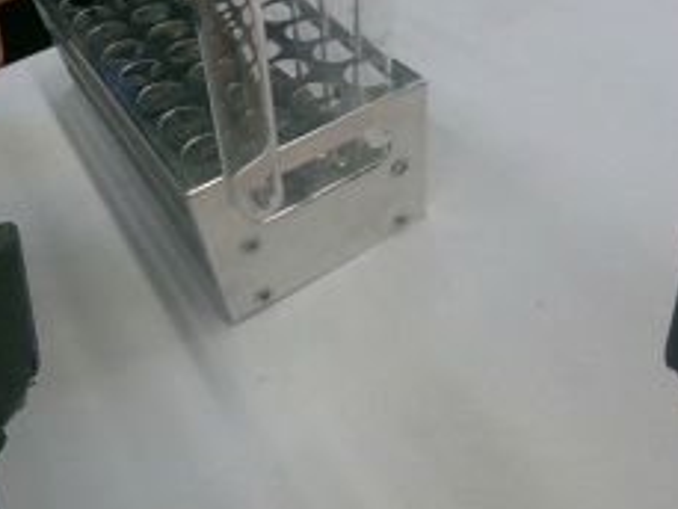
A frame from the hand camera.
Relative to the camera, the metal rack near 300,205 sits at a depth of 9.8 in.
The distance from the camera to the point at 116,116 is 11.2 in.
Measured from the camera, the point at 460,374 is 9.5 in away.
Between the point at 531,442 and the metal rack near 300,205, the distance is 4.6 in.
